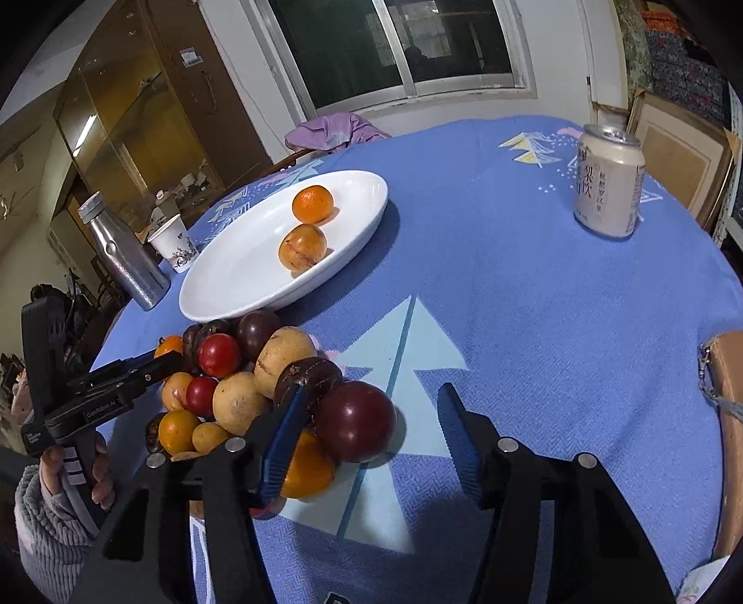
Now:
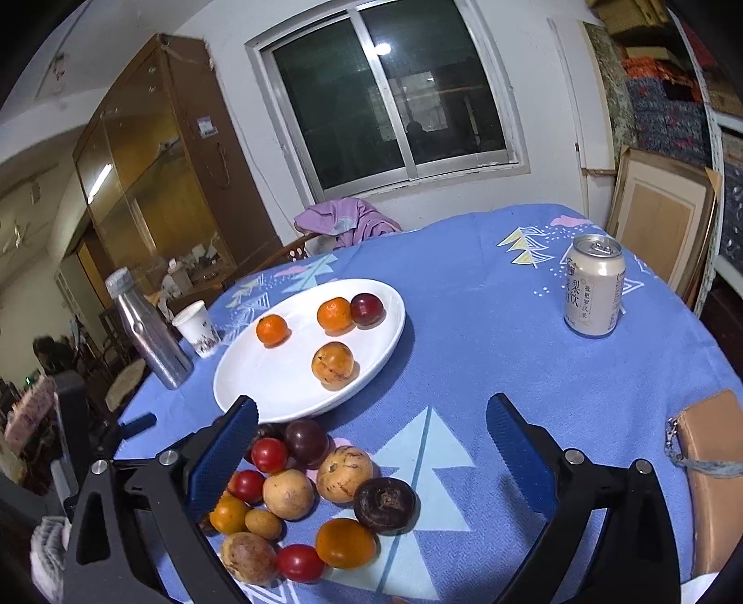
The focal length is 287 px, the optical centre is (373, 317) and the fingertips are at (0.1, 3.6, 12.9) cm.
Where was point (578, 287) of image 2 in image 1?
[592, 174]
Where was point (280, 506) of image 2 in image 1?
[227, 417]
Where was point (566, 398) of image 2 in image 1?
[578, 300]
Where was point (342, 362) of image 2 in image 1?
[312, 243]
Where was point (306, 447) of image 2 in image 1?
[258, 343]
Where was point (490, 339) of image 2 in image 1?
[488, 229]
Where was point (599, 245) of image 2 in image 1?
[614, 135]
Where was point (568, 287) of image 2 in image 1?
[579, 176]
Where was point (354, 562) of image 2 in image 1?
[304, 489]
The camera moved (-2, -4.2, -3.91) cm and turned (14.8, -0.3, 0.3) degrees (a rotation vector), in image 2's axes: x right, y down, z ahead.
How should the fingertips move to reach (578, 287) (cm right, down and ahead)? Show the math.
Match in image 1: (592, 174)
Lens distortion: too large to triangulate
Depth by eye ≈ 21.8 cm
Right of the camera ≈ 19.3 cm
Down from the camera ≈ -2.8 cm
From the fingertips = (right, down, depth) - fingertips = (19.3, -2.8, 21.8) - (0.1, 3.6, 12.9) = (19.2, -6.4, 8.9) cm
Between the fingers? no
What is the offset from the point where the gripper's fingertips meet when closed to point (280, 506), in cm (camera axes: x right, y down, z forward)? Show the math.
Match in image 1: (227, 417)
Lens distortion: large, but it has little effect on this depth
Corrected for the turn = (227, 417) rotated by (-14.8, 0.3, -0.3) degrees = (210, 511)
Shift in x = 210 - 280 = -70 px
Pixels from centre = 210 - 373 = -163 px
Depth = (focal length · move right - pixels from centre · move ahead) / shift = (287 · (-2) - (-163) · (-3.91)) / (-70) = (-574 - 637.33) / (-70) = -1211.33 / (-70) = 17.3 cm
Right of the camera ≈ -7.0 cm
Down from the camera ≈ 14.3 cm
From the fingertips = (right, down, depth) - fingertips = (-7.0, 14.3, 17.3) - (0.1, 3.6, 12.9) = (-7.1, 10.7, 4.4) cm
Between the fingers? no
